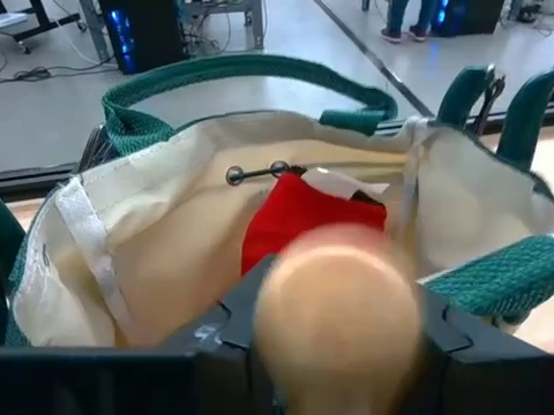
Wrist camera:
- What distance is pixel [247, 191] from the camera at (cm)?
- 19.5 cm
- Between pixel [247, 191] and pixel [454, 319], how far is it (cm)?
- 14.0 cm
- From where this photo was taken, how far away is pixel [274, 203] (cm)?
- 18.5 cm
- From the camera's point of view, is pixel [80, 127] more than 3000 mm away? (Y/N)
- N
